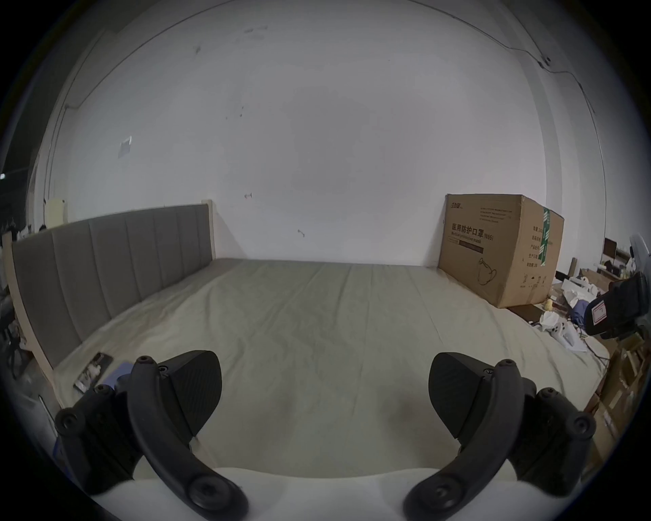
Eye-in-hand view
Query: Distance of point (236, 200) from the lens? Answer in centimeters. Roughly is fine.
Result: 107 centimeters
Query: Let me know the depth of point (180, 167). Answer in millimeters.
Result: 982 millimeters
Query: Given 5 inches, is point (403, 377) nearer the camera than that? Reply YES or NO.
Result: NO
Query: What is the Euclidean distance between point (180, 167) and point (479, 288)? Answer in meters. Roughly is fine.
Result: 1.95 meters
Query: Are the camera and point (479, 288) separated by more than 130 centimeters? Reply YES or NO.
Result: NO
